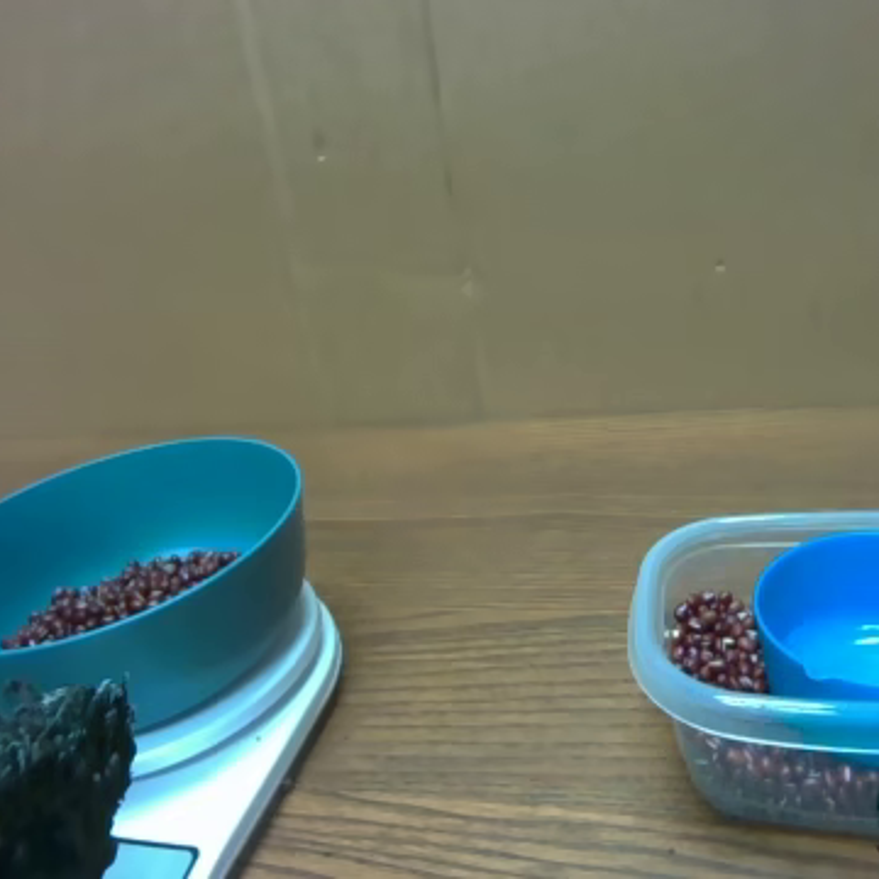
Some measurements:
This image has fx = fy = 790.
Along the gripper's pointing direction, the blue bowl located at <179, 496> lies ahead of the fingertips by 0.296 metres.
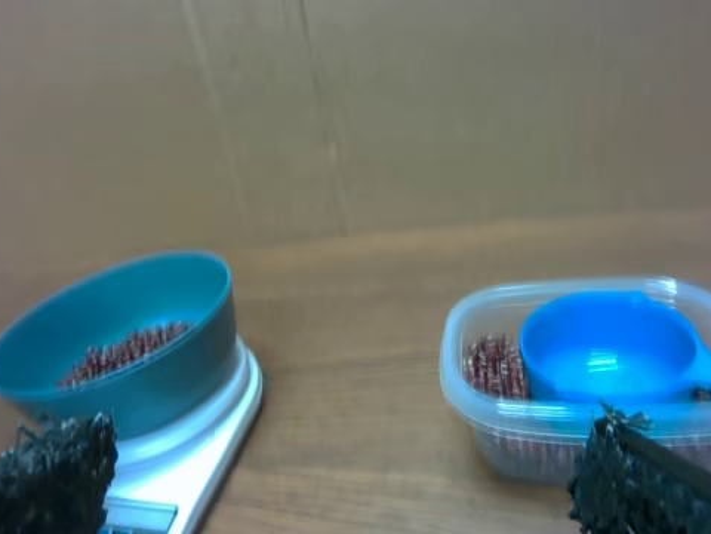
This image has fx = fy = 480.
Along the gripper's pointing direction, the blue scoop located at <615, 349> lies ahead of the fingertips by 0.177 metres.
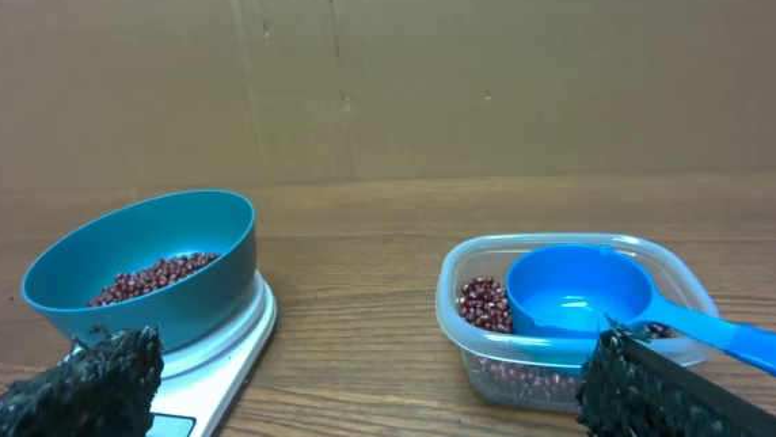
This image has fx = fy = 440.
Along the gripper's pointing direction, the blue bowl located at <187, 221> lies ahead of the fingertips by 0.296 metres.
